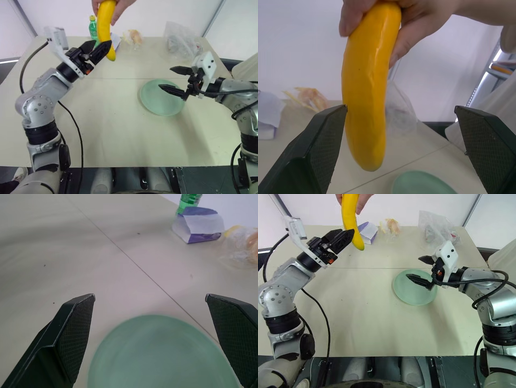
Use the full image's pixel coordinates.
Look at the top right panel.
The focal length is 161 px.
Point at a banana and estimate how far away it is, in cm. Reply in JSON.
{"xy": [365, 92], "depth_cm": 9.8}
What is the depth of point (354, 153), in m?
0.117
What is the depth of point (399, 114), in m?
0.598
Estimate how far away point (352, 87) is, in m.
0.101
